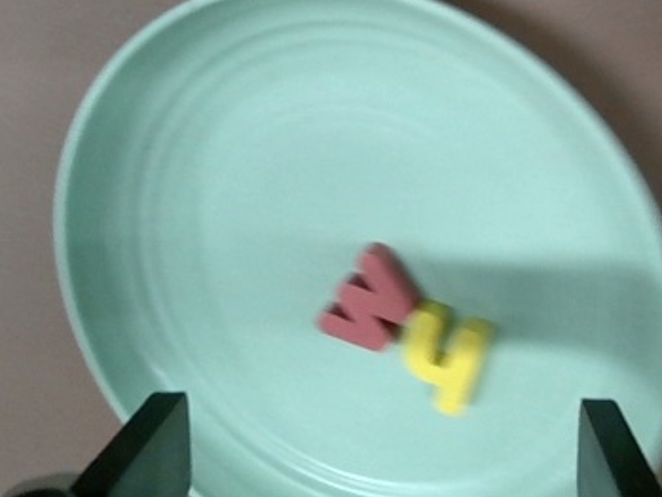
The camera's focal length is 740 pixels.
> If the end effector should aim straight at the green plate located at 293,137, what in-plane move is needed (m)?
left: 0.033 meters, up: 0.064 meters
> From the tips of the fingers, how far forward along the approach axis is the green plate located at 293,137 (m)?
approximately 0.074 meters
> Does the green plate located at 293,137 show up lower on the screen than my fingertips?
no
